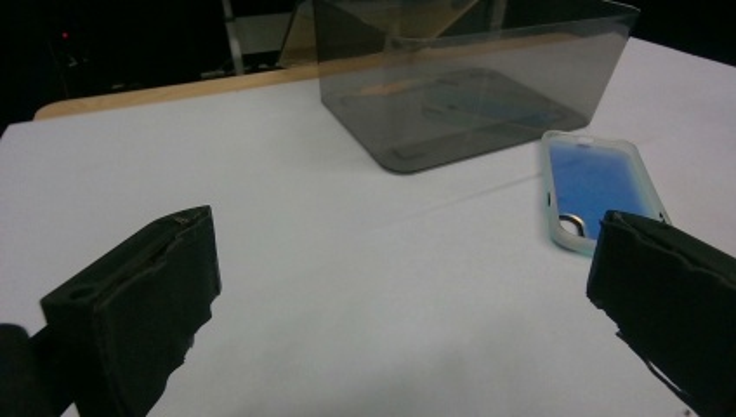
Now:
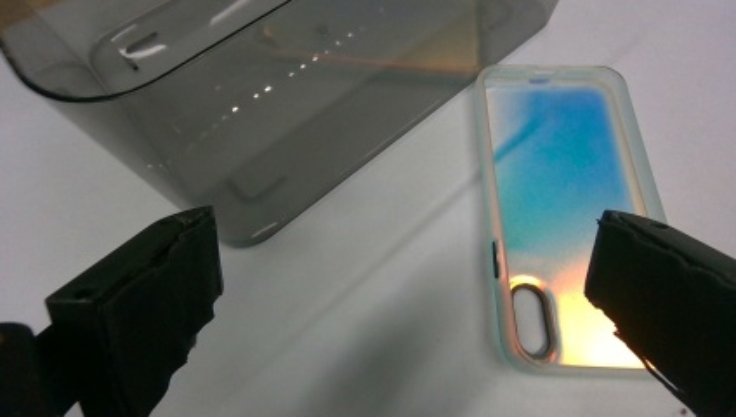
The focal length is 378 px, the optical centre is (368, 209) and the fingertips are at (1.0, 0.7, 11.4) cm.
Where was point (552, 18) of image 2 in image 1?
[591, 123]
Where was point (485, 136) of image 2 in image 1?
[546, 160]
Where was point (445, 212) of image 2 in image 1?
[518, 183]
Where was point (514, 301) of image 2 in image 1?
[561, 221]
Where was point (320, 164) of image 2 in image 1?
[444, 153]
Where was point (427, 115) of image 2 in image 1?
[510, 146]
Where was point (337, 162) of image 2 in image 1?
[454, 154]
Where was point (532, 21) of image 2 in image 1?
[578, 122]
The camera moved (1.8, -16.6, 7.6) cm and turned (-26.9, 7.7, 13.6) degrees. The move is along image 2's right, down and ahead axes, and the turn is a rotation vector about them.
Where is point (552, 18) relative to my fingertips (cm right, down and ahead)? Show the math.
Match in image 1: (591, 123)
Lens distortion: small
With the camera's turn undone = (591, 123) rotated by (26.9, -7.7, -13.6) degrees = (525, -149)
Parallax in y = -149 - 18 = -167 px
Pixels from centre = -149 - 209 = -358 px
Depth = (focal length * move down - pixels from centre * move ahead) / parallax = (378 * (-16.6) - (-358) * 7.6) / (-167) = (-6274.8 - (-2720.8)) / (-167) = -3554 / (-167) = 21.3 cm
Right of the camera: about 10.5 cm
Down from the camera: about -10.9 cm
From the fingertips = (right, down, depth) - fingertips = (10.5, -10.9, 21.3) - (1.0, 0.7, 11.4) = (9.5, -11.6, 9.9) cm
If I closed now, would that point be between the fingertips? no
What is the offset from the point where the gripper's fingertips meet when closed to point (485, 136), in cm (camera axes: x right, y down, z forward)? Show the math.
Match in image 1: (546, 160)
Lens distortion: small
With the camera's turn undone = (546, 160) rotated by (26.9, -7.7, -13.6) degrees = (476, -83)
Parallax in y = -83 - 136 = -219 px
Pixels from centre = -83 - 209 = -292 px
Depth = (focal length * move down - pixels from centre * move ahead) / parallax = (378 * (-16.6) - (-292) * 7.6) / (-219) = (-6274.8 - (-2219.2)) / (-219) = -4055.6 / (-219) = 18.5 cm
Right of the camera = (x - centre x) * depth / focal length = (485 - 368) * 18.5 / 378 = 5.7 cm
Down from the camera = (y - centre y) * depth / focal length = (136 - 209) * 18.5 / 378 = -3.6 cm
From the fingertips = (right, down, depth) - fingertips = (5.7, -3.6, 18.5) - (1.0, 0.7, 11.4) = (4.7, -4.3, 7.1) cm
If I closed now, would that point be between the fingertips? no
